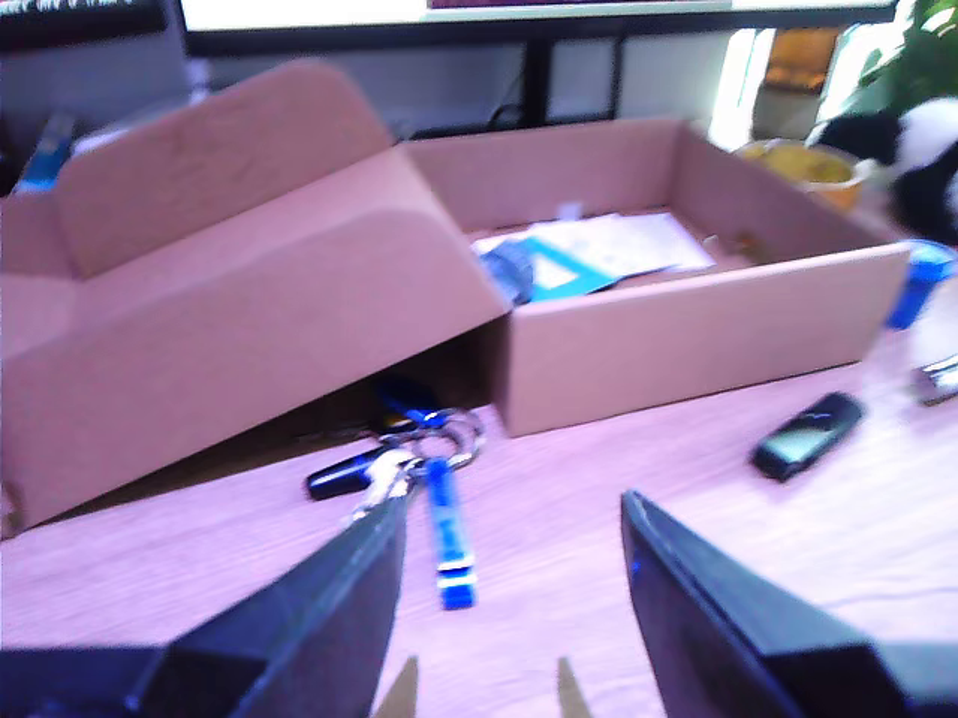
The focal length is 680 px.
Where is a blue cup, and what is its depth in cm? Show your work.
Location: (933, 261)
Endpoints: (913, 321), (934, 243)
Size in pixels = √((934 − 913)² + (321 − 243)²) = 81 px
Real size ≈ 4.4 cm
Distance = focal length × real size ÷ size in pixels = 680 × 4.4 ÷ 81 = 36.9 cm
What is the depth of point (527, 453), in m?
0.30
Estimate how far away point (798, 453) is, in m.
0.29
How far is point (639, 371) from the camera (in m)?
0.30
